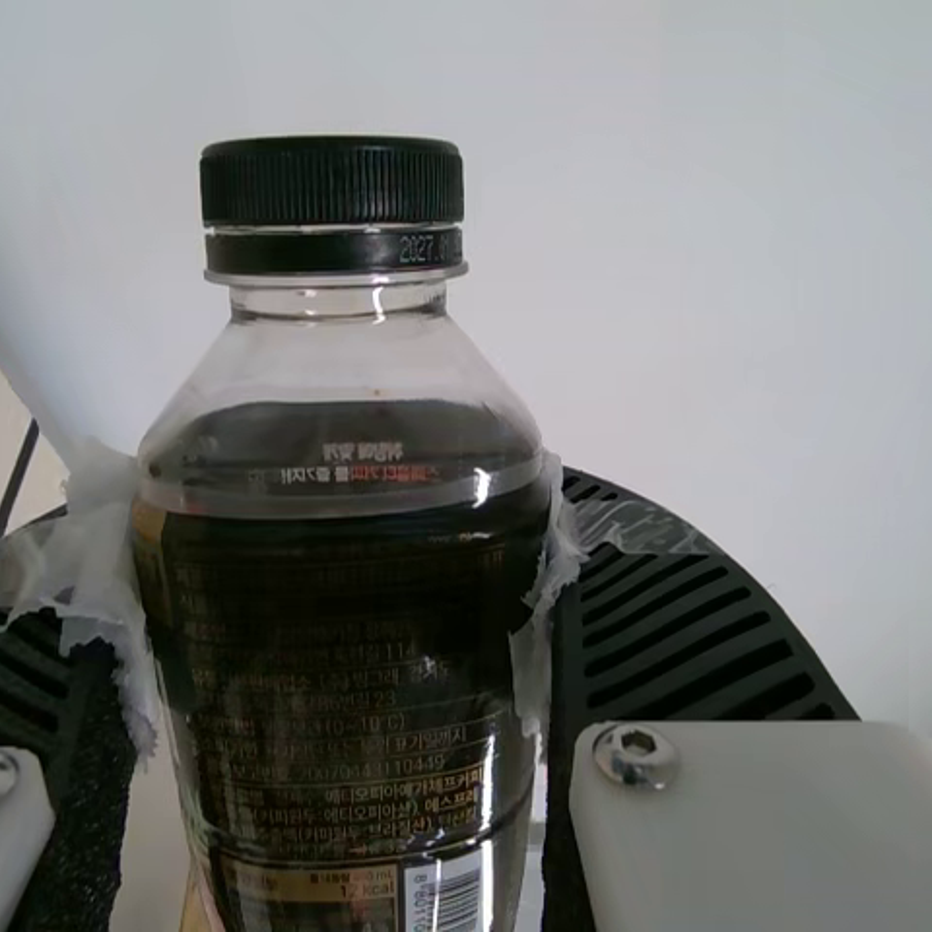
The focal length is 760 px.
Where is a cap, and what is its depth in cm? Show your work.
Pixel: (280, 199)
Opposite edges: (330, 137), (334, 273)
Size in pixels = sqrt((334 - 330)**2 + (273 - 137)**2) = 136 px
Actual size ~ 1.6 cm
Depth = focal length * actual size / size in pixels = 760 * 1.6 / 136 = 8.9 cm
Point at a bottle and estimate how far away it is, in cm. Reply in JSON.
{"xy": [340, 513], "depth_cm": 8.9}
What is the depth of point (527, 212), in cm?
53.9
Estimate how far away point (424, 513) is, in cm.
9.0
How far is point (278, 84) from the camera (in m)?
0.501
